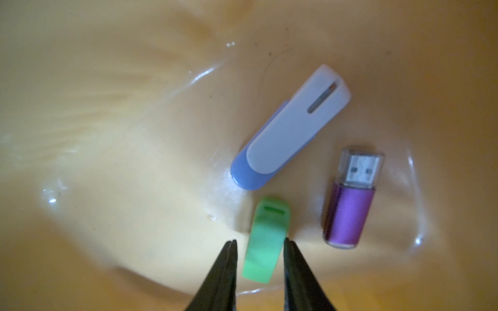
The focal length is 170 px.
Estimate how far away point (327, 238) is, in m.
0.088
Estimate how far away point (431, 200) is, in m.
0.079
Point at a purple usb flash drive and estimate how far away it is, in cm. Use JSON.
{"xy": [360, 165], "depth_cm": 7.3}
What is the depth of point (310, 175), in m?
0.084
